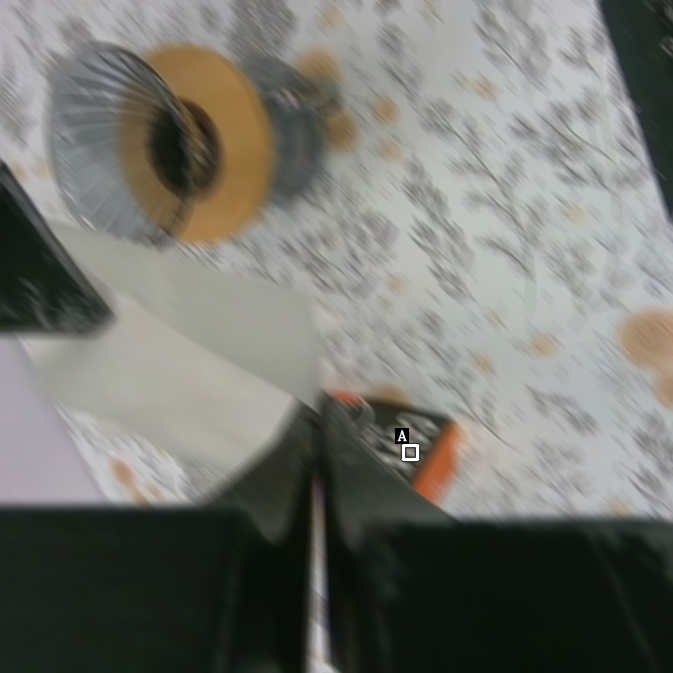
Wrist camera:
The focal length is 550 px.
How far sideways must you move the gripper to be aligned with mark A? 62 mm to the right
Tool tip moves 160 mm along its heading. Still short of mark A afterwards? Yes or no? No
